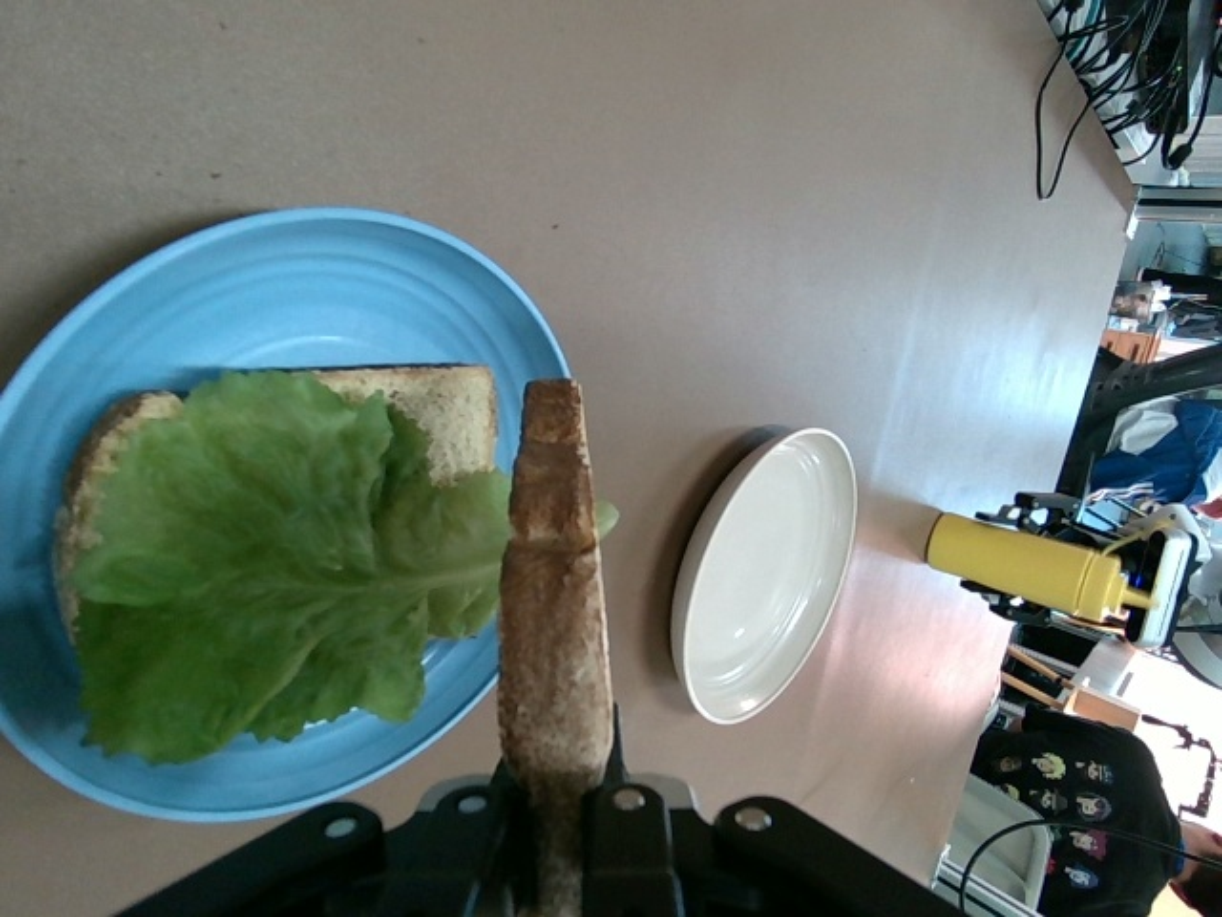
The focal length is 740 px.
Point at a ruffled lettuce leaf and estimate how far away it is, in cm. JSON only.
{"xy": [289, 554], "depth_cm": 21.8}
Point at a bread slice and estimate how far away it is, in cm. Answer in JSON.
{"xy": [449, 405], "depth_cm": 26.8}
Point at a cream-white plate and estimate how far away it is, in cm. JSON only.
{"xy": [764, 575], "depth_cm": 51.3}
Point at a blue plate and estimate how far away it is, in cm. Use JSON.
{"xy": [289, 251], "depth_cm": 21.6}
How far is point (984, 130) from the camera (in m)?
0.615
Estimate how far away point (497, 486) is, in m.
0.265
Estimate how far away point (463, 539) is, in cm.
25.2
